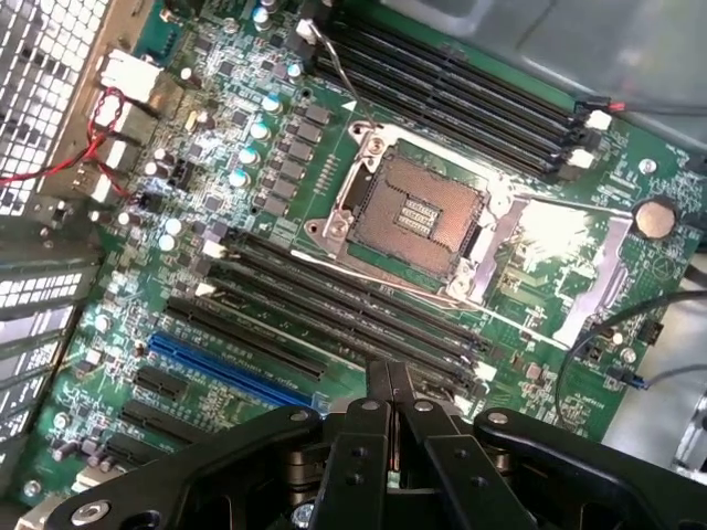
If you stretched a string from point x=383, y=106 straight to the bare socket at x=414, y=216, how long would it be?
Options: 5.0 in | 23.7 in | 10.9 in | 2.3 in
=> 2.3 in
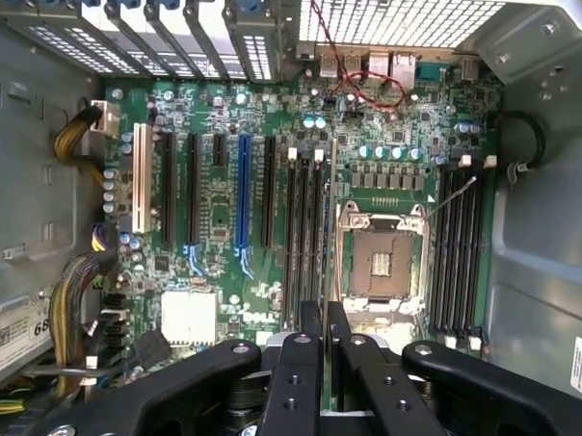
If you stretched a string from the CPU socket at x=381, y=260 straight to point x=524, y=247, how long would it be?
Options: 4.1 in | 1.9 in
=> 4.1 in
